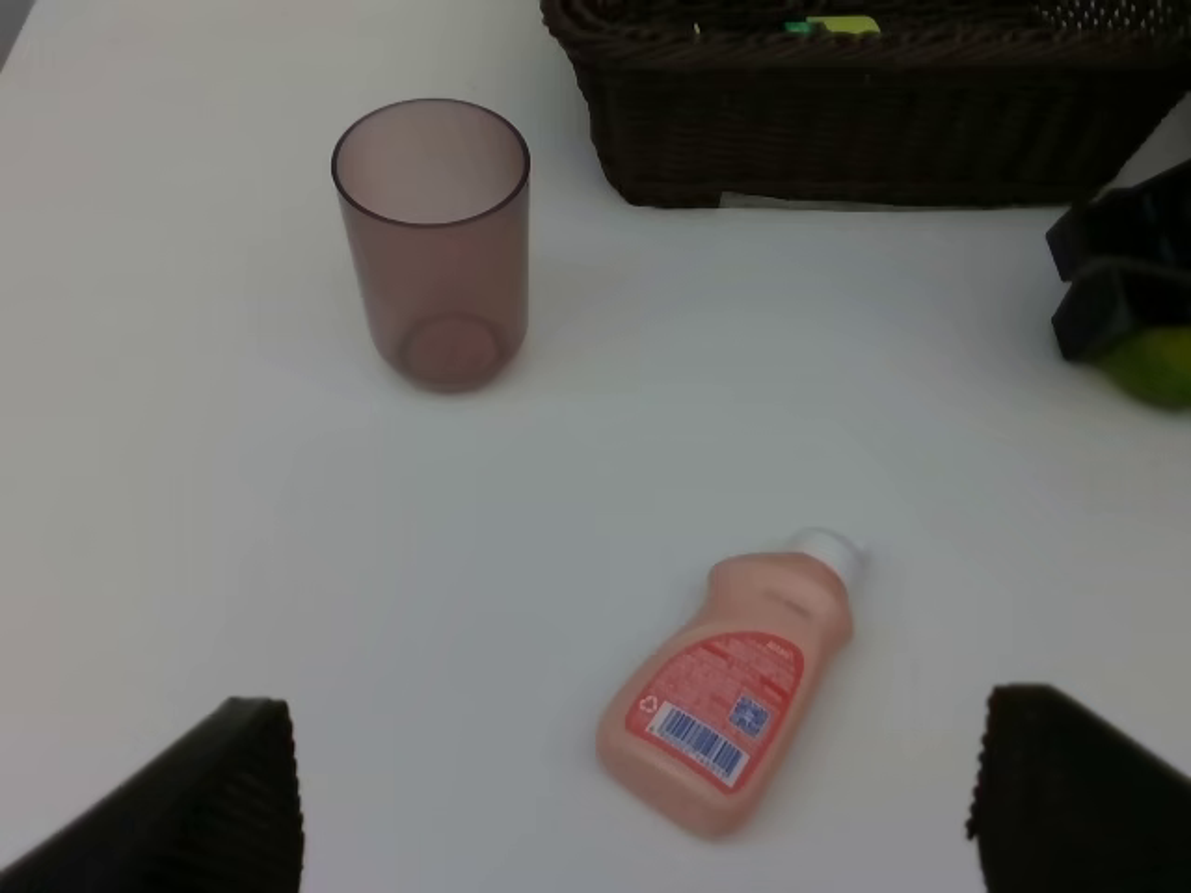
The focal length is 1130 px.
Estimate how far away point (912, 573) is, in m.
0.427
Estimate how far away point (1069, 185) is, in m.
0.525
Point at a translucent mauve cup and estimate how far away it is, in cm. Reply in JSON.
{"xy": [434, 242], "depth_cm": 38.5}
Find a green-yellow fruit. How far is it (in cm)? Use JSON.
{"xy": [1156, 363], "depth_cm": 44.8}
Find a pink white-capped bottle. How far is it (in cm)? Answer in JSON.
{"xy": [732, 685], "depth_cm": 36.3}
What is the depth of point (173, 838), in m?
0.093
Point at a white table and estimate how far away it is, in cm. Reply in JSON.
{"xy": [187, 557], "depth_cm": 41.5}
